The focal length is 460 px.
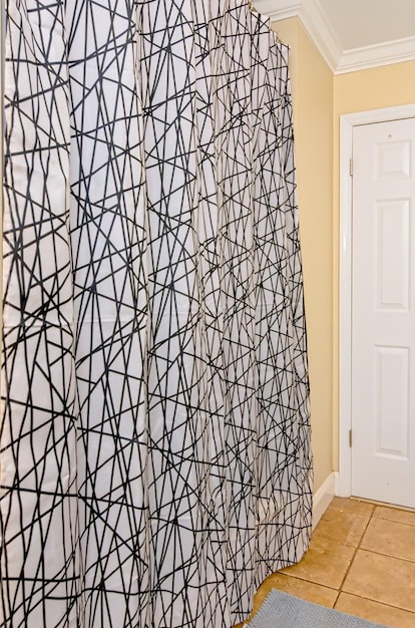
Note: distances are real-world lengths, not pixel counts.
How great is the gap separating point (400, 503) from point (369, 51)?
245cm

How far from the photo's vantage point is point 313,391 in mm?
2300

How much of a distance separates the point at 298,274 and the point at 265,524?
1.02 meters

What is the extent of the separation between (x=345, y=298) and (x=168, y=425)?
5.47ft

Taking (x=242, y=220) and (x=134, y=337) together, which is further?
(x=242, y=220)

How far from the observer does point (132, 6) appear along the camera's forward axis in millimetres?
1006

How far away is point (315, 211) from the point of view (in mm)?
2300

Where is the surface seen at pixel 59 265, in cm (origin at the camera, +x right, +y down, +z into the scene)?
(-28, -9, 89)

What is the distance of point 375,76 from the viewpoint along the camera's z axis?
2.44m

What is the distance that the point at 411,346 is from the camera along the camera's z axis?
7.96 ft

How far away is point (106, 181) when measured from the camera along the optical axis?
0.98 m

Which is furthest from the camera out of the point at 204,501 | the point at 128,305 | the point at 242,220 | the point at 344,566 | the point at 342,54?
the point at 342,54

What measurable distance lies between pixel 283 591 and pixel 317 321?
1.21 meters

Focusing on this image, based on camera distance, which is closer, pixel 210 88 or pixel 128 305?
pixel 128 305

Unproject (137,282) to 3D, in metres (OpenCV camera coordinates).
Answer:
(-0.15, -0.07, 1.03)

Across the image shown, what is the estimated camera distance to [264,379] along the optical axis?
5.80ft

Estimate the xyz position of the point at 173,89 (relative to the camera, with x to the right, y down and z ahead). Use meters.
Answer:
(-0.08, -0.58, 1.18)

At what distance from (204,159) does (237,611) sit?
1.49m

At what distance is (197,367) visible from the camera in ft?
4.08

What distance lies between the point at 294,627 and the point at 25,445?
1.33 meters

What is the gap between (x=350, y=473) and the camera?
8.51 feet

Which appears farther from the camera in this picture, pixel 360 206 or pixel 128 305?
pixel 360 206

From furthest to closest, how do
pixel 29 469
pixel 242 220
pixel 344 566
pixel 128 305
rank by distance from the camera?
1. pixel 344 566
2. pixel 242 220
3. pixel 128 305
4. pixel 29 469
